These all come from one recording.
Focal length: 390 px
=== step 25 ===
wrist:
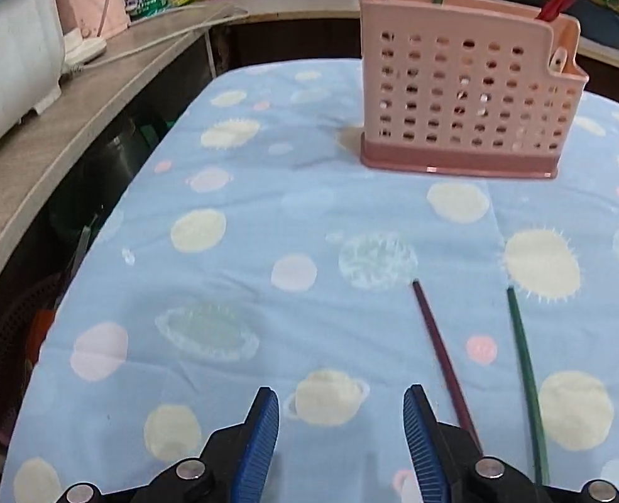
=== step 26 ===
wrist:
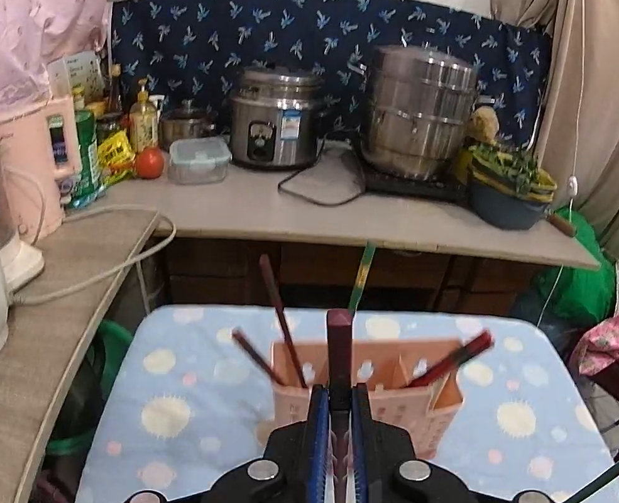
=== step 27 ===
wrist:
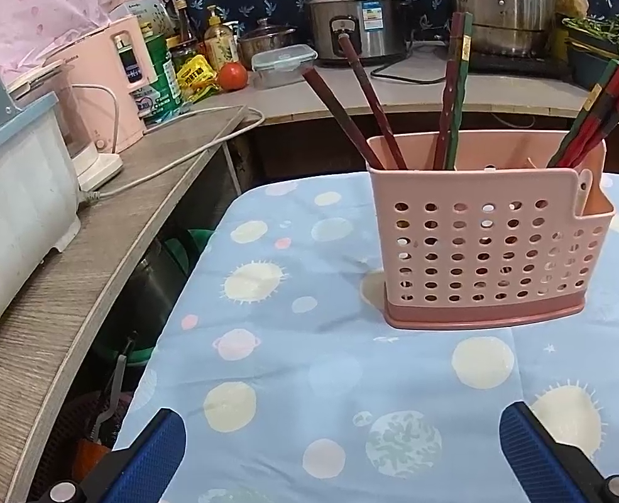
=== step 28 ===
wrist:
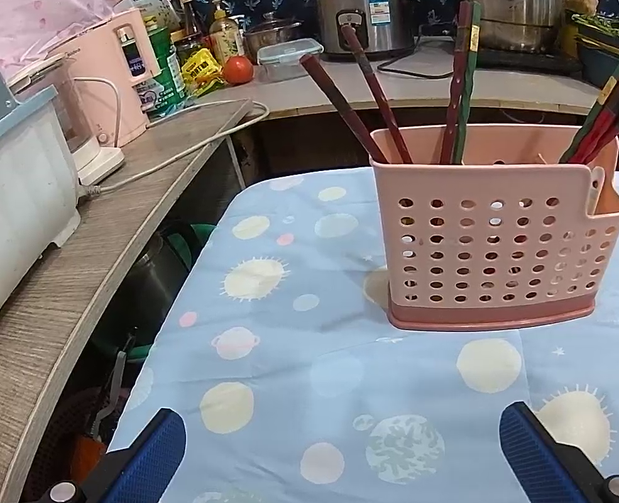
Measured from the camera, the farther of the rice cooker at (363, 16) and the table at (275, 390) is the rice cooker.
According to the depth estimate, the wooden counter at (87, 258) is 37 cm from the camera.
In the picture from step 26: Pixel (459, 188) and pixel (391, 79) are 33 cm apart.
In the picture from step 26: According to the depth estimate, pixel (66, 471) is 49 cm from the camera.
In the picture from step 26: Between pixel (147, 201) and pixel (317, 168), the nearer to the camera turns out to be pixel (147, 201).
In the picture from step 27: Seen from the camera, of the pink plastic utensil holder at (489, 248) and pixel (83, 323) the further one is pixel (83, 323).
